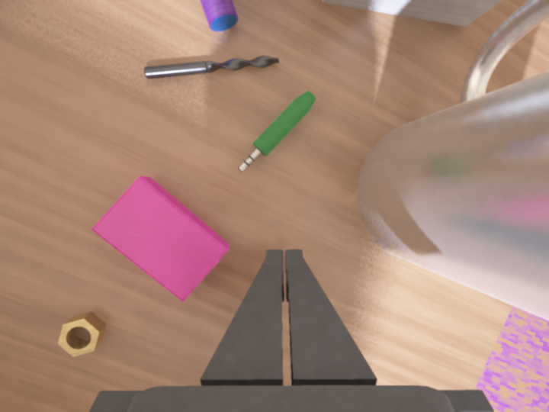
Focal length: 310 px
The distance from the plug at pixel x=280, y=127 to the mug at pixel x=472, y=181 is 8.7 centimetres.
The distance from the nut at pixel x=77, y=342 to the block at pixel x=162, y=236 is 6.9 centimetres.
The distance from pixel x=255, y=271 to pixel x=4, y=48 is 15.5 centimetres.
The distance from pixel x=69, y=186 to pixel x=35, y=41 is 6.7 centimetres.
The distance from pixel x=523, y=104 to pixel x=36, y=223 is 19.0 centimetres.
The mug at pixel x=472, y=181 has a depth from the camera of 8.5 centimetres.
